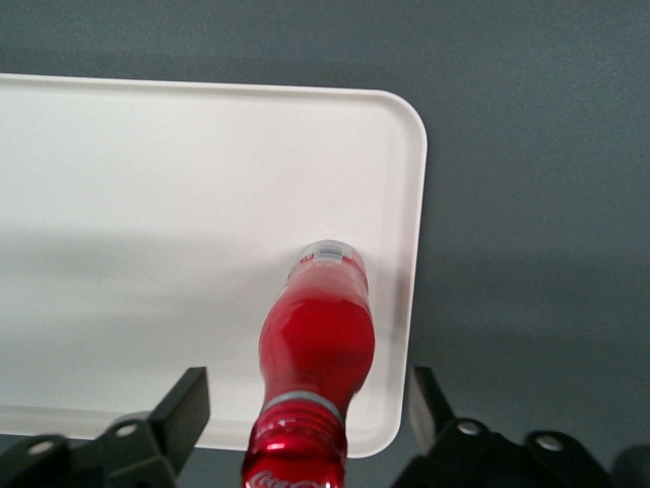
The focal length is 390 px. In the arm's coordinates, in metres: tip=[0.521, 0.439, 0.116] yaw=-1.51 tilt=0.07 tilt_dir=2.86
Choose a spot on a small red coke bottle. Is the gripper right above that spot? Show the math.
Small red coke bottle: pixel (316, 337)
Where the gripper would land: (321, 282)
Gap right in the image ≈ 0.007 m
Gap up in the image ≈ 0.025 m, after correcting for the viewing angle (in raw pixels, the point is below the landing spot)
Image right, in the arm's axes = (cos(yaw), sin(yaw)) = (cos(-1.51), sin(-1.51)) = (0.061, -0.998)
Image up, in the arm's axes = (-sin(yaw), cos(yaw)) = (0.998, 0.061)
Move = gap right × image right + gap up × image up = 0.007 × (0.061, -0.998) + 0.025 × (0.998, 0.061) = (0.025, -0.005) m
Target = tip + move = (0.521, 0.439) + (0.025, -0.005) = (0.546, 0.434) m
Distance to move = √(0.025² + (-0.005)²) = 0.025 m
Lined up (within 0.02 m)? 0.025 ≥ 0.02, so no
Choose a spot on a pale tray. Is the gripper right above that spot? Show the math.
Pale tray: pixel (151, 203)
Where the gripper would land: (321, 282)
Gap right in the image ≈ -0.120 m
Gap up in the image ≈ 0.059 m
Image right, in the arm's axes = (cos(yaw), sin(yaw)) = (cos(-1.51), sin(-1.51)) = (0.061, -0.998)
Image up, in the arm's axes = (-sin(yaw), cos(yaw)) = (0.998, 0.061)
Move = gap right × image right + gap up × image up = -0.120 × (0.061, -0.998) + 0.059 × (0.998, 0.061) = (0.052, 0.123) m
Target = tip + move = (0.521, 0.439) + (0.052, 0.123) = (0.573, 0.562) m
Distance to move = √(0.052² + 0.123²) = 0.134 m
Lined up (within 0.02 m)? 0.134 ≥ 0.02, so no
